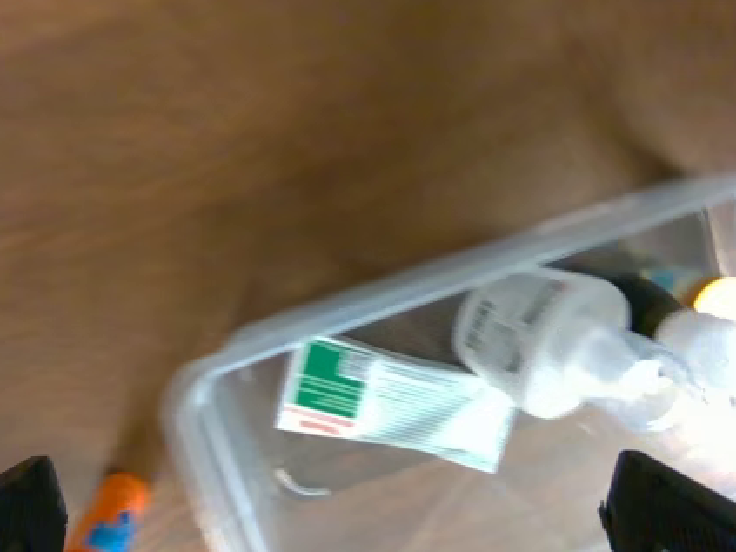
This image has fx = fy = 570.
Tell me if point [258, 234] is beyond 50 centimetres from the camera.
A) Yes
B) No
B
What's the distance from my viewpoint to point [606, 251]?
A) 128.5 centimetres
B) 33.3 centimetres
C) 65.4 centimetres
B
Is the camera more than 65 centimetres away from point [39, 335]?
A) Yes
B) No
B
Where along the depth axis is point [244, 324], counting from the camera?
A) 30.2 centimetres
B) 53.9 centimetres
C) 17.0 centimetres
A
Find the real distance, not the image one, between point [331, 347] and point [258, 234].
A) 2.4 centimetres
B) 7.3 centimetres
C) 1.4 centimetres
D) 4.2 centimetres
B
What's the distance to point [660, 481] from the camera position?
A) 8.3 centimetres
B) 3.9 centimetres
A
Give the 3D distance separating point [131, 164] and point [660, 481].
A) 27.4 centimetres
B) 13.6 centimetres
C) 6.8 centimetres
A
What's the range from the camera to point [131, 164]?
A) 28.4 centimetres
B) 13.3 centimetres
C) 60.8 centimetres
A
